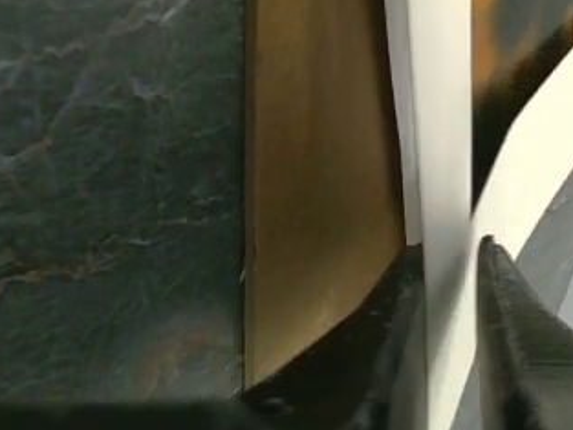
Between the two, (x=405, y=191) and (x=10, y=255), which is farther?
(x=405, y=191)

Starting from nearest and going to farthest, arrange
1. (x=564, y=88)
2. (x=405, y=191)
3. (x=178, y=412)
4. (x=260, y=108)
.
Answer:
(x=178, y=412) < (x=260, y=108) < (x=405, y=191) < (x=564, y=88)

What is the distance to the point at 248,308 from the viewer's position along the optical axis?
13.1cm

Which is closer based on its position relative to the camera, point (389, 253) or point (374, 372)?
point (374, 372)

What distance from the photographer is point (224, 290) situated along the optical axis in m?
0.126

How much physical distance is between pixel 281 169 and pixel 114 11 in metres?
0.041

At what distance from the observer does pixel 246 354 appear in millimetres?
138

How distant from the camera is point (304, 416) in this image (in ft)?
0.244

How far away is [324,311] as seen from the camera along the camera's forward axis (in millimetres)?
152

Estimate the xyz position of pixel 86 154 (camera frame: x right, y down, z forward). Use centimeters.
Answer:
(-2.1, -0.7, 9.4)

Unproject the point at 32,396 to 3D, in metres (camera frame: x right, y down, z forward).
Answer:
(-0.029, 0.021, 0.104)

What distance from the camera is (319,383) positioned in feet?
0.278

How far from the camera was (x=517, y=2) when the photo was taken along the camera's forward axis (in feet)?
0.529

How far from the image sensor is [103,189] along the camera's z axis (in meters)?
0.098

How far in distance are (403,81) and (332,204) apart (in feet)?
0.080

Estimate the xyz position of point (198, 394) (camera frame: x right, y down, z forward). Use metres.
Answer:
(-0.013, 0.028, 0.133)

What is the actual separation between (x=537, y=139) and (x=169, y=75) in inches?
5.30

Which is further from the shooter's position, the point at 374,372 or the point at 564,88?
the point at 564,88

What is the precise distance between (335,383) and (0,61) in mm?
45

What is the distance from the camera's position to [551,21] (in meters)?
0.182

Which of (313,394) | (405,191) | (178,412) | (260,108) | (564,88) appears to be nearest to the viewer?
(178,412)

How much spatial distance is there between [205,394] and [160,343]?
0.019 m
